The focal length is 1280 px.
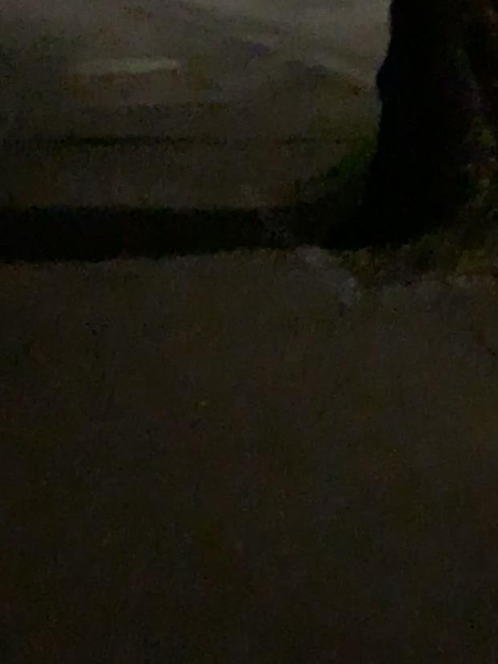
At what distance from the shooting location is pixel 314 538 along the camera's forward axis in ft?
9.82

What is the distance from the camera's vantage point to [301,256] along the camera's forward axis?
4842 mm

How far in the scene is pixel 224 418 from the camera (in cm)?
359

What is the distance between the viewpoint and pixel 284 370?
3.88 metres

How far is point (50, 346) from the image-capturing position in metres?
4.11

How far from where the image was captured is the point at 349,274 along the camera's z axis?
4607 millimetres

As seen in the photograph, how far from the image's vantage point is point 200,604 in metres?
2.76

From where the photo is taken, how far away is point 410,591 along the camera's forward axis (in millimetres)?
2779
